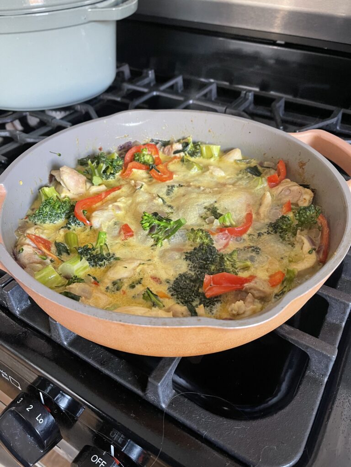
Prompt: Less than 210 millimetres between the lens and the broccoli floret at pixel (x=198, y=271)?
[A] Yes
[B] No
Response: B

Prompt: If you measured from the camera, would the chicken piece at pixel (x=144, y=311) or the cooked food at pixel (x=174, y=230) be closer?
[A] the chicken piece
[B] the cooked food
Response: A

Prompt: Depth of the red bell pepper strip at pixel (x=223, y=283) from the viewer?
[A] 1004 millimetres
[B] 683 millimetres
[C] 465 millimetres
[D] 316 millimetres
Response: C

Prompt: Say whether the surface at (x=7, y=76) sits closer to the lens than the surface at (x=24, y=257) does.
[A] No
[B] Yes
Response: A

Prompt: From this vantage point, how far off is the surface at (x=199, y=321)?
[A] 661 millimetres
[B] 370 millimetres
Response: B

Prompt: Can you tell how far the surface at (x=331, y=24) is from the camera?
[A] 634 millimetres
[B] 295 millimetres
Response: A

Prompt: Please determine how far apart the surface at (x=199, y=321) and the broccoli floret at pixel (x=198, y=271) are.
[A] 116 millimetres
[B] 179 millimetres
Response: A

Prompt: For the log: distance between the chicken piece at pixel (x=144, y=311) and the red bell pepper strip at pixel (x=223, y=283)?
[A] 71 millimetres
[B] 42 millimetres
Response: A

